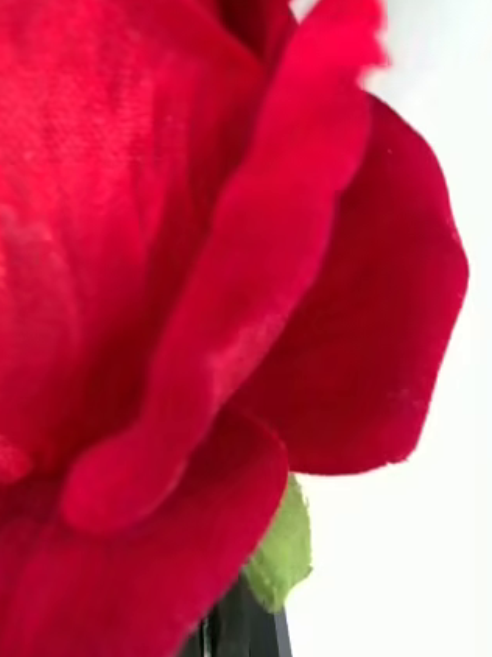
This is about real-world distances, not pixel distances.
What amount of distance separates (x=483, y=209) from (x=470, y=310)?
0.022m

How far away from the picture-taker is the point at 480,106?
0.403 ft

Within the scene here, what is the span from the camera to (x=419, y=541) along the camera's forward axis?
0.152m

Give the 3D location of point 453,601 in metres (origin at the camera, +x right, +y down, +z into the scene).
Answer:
(0.050, 0.065, 0.156)

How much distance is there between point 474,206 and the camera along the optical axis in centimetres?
12.8

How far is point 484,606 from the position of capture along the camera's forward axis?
0.511ft

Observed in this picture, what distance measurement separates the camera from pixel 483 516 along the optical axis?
14.9cm

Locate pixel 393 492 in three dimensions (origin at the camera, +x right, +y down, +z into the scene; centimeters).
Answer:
(3.4, 3.8, 14.8)

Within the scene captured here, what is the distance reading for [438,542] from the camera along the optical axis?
152 mm

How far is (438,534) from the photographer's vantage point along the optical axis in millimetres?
151

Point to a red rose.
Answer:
(72, 172)

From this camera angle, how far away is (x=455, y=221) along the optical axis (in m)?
0.129
